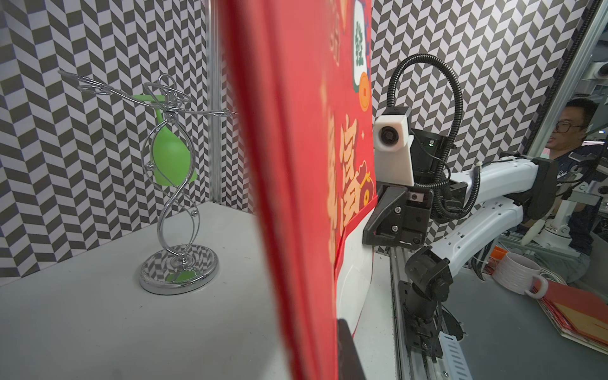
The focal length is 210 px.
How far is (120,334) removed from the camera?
34.2 cm

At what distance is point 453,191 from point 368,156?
24.7 cm

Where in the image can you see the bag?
(295, 164)

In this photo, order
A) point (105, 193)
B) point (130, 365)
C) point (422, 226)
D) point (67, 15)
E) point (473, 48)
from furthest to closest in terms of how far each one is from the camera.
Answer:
point (473, 48) → point (105, 193) → point (67, 15) → point (130, 365) → point (422, 226)

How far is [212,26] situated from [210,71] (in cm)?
11.8

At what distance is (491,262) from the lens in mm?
722

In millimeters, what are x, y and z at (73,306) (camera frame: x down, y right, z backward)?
(163, -435, -368)

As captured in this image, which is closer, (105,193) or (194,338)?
(194,338)

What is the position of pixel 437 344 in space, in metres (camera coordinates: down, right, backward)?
(0.259, 0.224, -0.422)

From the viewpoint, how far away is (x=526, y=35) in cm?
54.3

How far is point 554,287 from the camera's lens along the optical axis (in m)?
0.658

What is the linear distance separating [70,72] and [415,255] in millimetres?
766

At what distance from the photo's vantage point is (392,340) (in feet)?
1.416

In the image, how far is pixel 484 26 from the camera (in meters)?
0.555

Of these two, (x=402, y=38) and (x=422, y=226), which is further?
(x=402, y=38)

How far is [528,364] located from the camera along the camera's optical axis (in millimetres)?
432

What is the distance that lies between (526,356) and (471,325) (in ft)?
0.342

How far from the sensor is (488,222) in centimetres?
43.1
